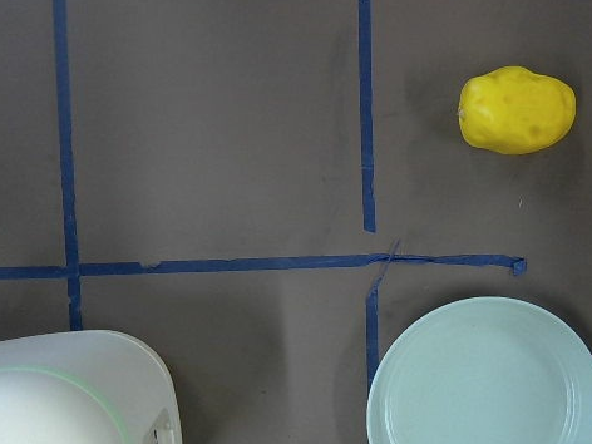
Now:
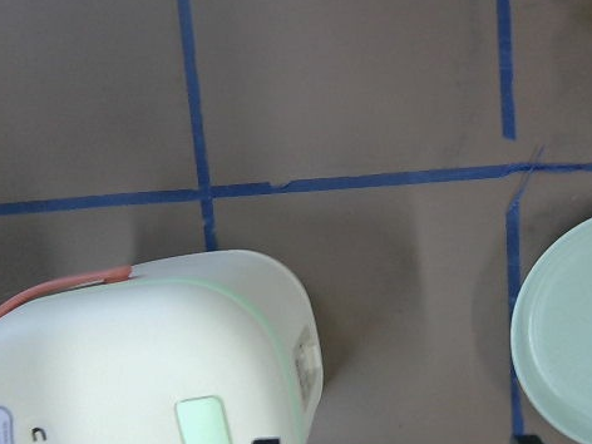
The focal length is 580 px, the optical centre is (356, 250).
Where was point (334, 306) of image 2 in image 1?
[199, 386]
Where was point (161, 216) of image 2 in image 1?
[23, 292]
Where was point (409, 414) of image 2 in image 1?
out of view
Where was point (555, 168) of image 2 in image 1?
[410, 260]
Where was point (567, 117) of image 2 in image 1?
[421, 215]
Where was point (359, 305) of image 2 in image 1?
[224, 385]
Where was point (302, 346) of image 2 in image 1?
[157, 432]
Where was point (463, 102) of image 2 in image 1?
[328, 196]
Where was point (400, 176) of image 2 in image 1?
[268, 261]
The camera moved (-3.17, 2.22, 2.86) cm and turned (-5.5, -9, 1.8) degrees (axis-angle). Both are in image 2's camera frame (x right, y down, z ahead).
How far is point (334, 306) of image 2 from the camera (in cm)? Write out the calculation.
Match in image 1: (199, 386)
Lens distortion: small
Without the rotation = (199, 386) rotated by (5.5, 9, -1.8) degrees = (299, 329)
Parallax in x = 299 - 334 = -35 px
Pixels from centre = 299 - 356 = -57 px
Depth = (focal length * move right - pixels from centre * move ahead) / parallax = (580 * (-3.17) - (-57) * 2.86) / (-35) = (-1838.6 - (-163.02)) / (-35) = -1675.58 / (-35) = 47.9 cm
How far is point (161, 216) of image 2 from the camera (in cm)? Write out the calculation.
Match in image 1: (23, 292)
Lens distortion: small
Without the rotation = (23, 292) rotated by (5.5, 9, -1.8) degrees = (136, 243)
Parallax in y = 243 - 216 = 27 px
Pixels from centre = 243 - 250 = -7 px
Depth = (focal length * move down - pixels from centre * move ahead) / parallax = (580 * 2.22 - (-7) * 2.86) / 27 = (1287.6 - (-20.02)) / 27 = 1307.62 / 27 = 48.4 cm
